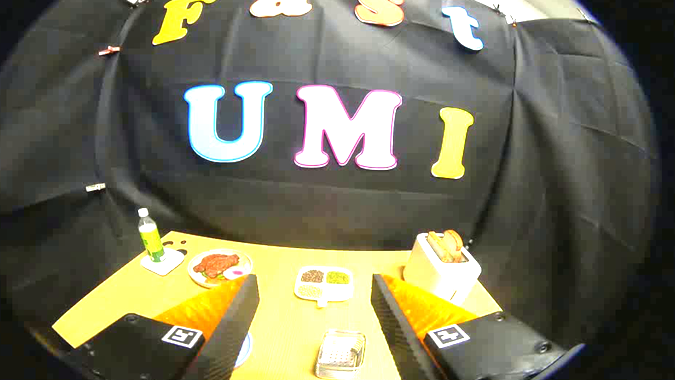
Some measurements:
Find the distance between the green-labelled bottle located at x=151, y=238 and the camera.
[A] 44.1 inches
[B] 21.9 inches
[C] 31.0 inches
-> B
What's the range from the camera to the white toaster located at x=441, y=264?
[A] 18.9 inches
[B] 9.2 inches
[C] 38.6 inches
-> A
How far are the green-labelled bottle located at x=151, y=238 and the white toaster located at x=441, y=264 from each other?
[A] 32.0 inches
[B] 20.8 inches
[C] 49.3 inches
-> A
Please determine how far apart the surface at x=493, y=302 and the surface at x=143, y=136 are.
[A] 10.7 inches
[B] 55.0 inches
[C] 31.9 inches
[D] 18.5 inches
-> B
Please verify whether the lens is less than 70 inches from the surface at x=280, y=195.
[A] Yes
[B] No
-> A
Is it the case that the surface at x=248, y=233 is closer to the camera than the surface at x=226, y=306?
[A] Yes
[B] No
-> B
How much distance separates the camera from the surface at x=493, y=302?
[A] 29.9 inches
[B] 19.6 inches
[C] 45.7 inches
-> B
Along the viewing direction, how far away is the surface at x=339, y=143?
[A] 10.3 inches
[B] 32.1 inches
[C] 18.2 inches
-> B
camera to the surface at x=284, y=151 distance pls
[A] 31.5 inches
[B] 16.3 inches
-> A
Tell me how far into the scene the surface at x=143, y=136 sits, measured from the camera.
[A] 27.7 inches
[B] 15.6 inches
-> A
